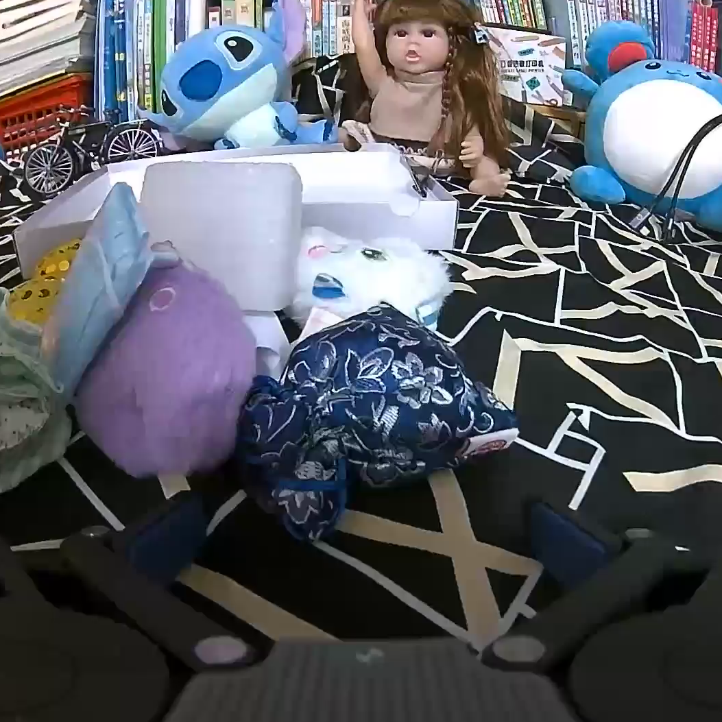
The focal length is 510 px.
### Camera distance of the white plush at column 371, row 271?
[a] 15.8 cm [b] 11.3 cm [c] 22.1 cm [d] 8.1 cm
[c]

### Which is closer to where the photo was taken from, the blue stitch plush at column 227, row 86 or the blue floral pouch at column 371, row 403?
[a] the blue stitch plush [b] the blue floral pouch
[b]

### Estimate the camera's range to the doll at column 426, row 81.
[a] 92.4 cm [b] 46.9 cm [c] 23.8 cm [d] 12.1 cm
[b]

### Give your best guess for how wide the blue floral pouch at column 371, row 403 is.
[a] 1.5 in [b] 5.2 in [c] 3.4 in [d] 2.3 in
[d]

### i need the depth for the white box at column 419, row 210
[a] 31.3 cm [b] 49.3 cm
[a]

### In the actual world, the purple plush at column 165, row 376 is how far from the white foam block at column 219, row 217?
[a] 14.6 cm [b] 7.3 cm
[b]

